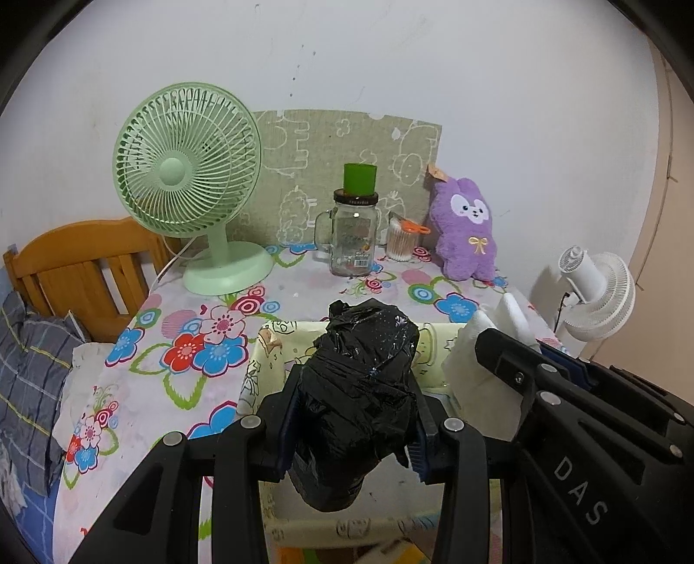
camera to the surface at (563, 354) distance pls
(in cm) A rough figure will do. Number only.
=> 10
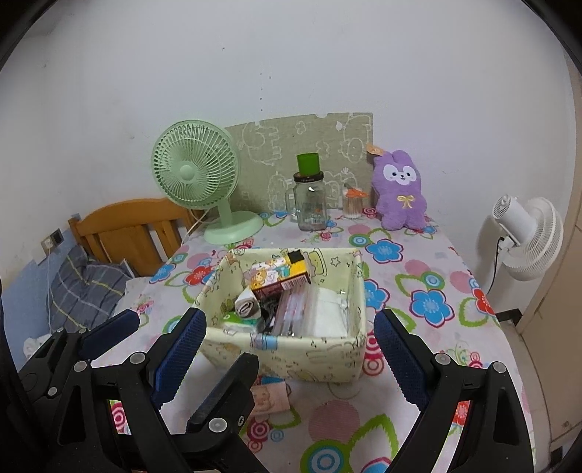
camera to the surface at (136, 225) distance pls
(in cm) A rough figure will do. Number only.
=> 78
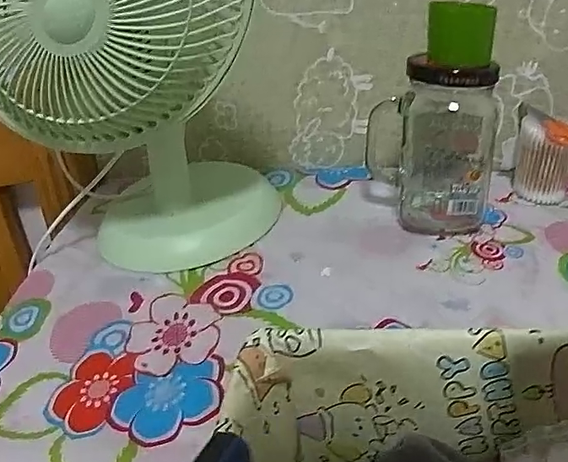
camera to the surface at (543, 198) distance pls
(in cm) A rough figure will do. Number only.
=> 45
